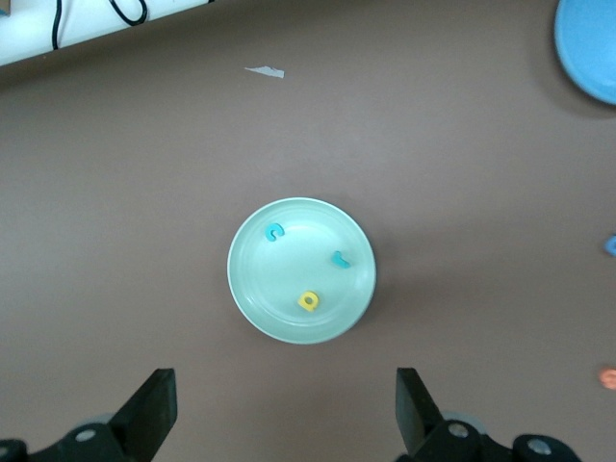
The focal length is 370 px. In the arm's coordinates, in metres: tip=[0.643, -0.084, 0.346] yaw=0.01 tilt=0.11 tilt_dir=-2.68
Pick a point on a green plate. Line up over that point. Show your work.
Green plate: pixel (279, 285)
Where the gripper would land: (329, 245)
Offset right in the picture ≈ -0.071 m
Offset up in the picture ≈ -0.054 m
Picture right, in the arm's axes = (cos(yaw), sin(yaw)) = (cos(0.01), sin(0.01)) = (1.000, 0.010)
Picture up, in the arm's axes = (-sin(yaw), cos(yaw)) = (-0.010, 1.000)
Move = offset right × picture right + offset up × picture up = -0.071 × (1.000, 0.010) + (-0.054) × (-0.010, 1.000) = (-0.070, -0.055) m
Goal = tip + move = (0.643, -0.084) + (-0.070, -0.055) = (0.573, -0.139) m
Length of the move = √((-0.070)² + (-0.055)²) = 0.089 m
Lined up before the move (within 0.02 m)? 0.089 ≥ 0.02, so no
